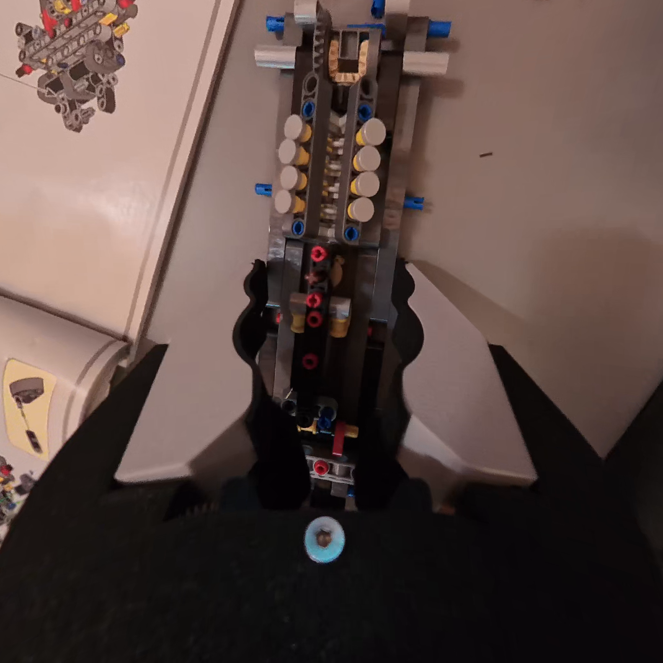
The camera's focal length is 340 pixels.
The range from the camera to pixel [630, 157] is 0.14 m.
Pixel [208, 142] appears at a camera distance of 0.14 m.
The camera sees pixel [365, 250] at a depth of 0.14 m.
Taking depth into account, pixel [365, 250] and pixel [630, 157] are 0.12 m apart.
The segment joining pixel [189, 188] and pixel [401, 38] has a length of 0.11 m.
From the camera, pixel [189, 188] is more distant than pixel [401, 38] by 0.03 m.
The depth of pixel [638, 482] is 0.15 m.
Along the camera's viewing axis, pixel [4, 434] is 0.16 m out.
